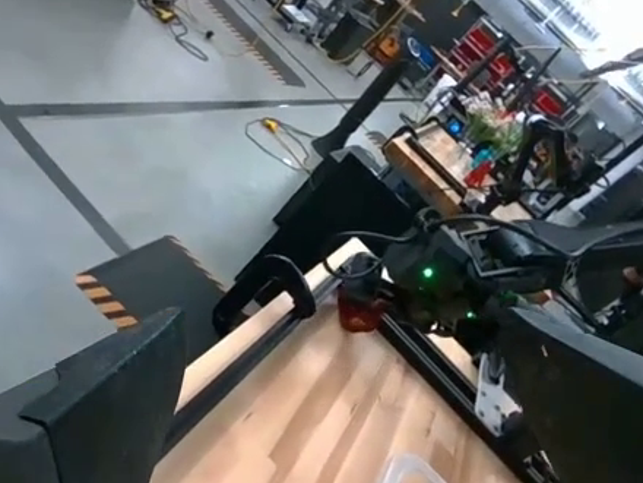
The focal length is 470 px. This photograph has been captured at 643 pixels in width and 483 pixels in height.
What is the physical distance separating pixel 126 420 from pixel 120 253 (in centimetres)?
179.3

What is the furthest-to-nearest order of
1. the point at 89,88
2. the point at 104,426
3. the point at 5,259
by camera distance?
the point at 89,88, the point at 5,259, the point at 104,426

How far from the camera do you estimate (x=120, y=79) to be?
2598 millimetres

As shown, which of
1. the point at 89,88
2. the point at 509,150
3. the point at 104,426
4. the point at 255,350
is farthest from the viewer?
the point at 89,88

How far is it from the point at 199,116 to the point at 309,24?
137.56 inches

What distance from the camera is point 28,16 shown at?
2.430m

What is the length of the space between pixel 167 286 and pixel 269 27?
175.47 inches

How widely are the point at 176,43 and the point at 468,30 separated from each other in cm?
333.1

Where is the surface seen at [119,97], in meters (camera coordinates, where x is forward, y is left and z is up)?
(2.468, 1.070, 0.759)

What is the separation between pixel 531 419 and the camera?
0.097 m

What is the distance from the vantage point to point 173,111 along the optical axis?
2.736 m

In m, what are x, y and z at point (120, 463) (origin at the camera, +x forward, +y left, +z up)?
(0.074, 0.033, -0.036)

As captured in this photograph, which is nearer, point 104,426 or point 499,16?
point 104,426

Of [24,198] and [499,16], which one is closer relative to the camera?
[24,198]

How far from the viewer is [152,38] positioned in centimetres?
322.0

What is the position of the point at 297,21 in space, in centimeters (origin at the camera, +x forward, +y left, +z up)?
(570.3, 29.5, 263.7)

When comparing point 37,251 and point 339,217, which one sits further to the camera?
point 339,217

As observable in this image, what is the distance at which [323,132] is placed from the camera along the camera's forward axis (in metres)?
4.101

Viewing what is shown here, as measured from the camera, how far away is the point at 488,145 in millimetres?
2216

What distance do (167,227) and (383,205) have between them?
3.012 feet

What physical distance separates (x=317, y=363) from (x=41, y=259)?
49.90 inches

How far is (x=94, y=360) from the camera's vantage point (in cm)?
7.6

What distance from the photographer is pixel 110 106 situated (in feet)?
7.695
